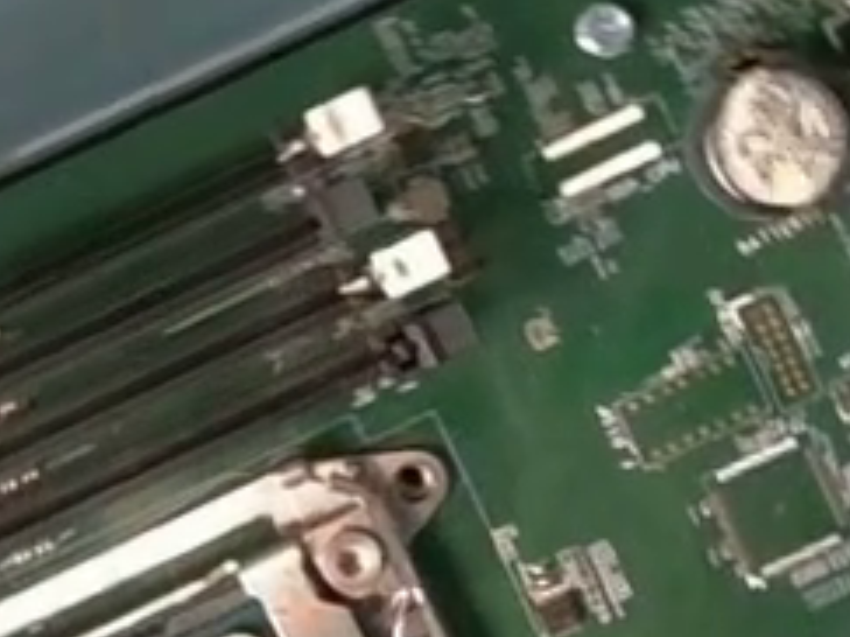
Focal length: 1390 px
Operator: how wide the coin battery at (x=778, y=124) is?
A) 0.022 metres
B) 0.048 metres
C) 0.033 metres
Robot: A
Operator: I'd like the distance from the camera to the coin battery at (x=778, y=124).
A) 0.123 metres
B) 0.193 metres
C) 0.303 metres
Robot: B
